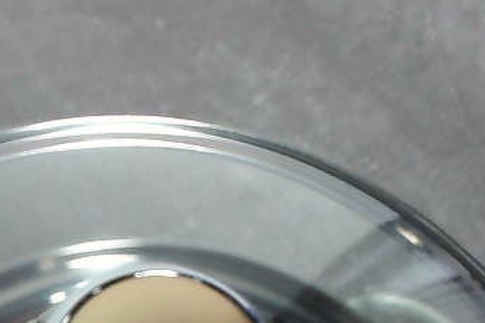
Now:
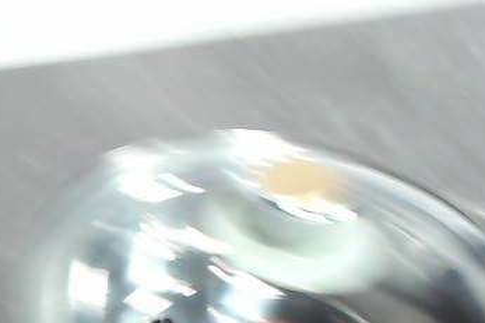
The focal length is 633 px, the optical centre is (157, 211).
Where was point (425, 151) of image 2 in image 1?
[345, 111]
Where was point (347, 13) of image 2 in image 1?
out of view
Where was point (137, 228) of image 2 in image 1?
out of view
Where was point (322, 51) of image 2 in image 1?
out of view
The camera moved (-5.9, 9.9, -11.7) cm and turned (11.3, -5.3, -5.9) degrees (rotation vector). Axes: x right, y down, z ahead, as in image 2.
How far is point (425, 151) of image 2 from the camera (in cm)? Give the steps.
In image 1: (345, 111)
Lens distortion: small
Corrected for the turn = (345, 111) rotated by (-11.3, 5.3, 5.9) degrees = (412, 259)
Parallax in y = 259 − 151 = 108 px
Pixels from centre = 259 − 211 = 48 px
Depth = (focal length × move down − pixels from centre × move ahead) ÷ parallax = (633 × 9.9 − 48 × (-11.7)) ÷ 108 = (6266.7 − (-561.6)) ÷ 108 = 6828.3 ÷ 108 = 63.2 cm
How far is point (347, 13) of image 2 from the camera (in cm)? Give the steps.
In image 1: out of view, so can't triangulate
Depth ≈ 89.2 cm
